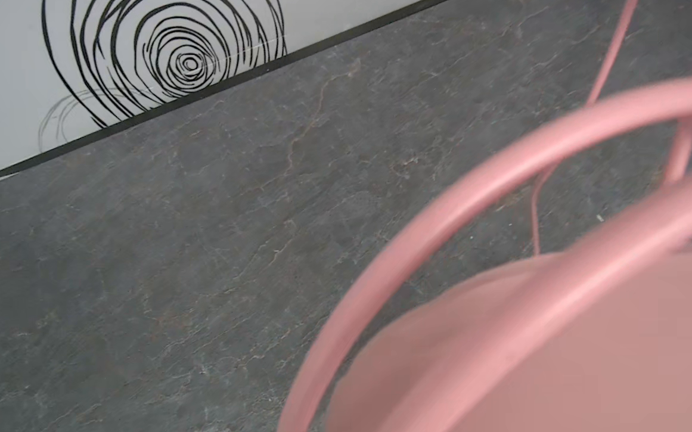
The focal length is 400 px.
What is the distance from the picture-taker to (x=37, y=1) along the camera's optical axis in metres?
0.481

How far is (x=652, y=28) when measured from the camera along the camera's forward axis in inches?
23.28

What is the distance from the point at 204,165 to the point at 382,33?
32.2cm

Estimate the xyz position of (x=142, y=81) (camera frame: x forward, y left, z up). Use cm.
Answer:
(59.5, 30.0, 18.1)

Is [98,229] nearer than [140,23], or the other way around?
[98,229]

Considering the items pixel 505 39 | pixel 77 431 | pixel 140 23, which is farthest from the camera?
pixel 505 39

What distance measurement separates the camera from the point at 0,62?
50.5 cm

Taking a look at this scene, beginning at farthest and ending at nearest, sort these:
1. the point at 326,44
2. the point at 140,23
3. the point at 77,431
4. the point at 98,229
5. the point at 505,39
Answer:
the point at 326,44, the point at 505,39, the point at 140,23, the point at 98,229, the point at 77,431

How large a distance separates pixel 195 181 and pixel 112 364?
23.3 centimetres

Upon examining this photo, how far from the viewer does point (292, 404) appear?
0.078 metres

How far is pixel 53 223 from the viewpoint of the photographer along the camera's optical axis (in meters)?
0.516

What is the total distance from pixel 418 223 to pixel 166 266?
47.6cm

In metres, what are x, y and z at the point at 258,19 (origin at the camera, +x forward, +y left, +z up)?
(0.604, 0.128, 0.262)

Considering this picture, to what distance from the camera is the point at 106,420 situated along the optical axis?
0.395 metres

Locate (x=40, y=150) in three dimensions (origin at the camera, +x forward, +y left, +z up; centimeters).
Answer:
(60.0, 46.6, 9.1)

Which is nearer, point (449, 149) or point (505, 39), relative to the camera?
point (449, 149)

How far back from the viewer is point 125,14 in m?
0.529

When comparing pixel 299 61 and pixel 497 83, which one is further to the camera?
pixel 299 61

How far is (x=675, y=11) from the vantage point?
1.979ft

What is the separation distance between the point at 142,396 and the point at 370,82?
18.57 inches

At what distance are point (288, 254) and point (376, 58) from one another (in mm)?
309

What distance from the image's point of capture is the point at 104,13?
0.518 metres

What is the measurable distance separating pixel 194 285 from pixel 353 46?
39.5 centimetres
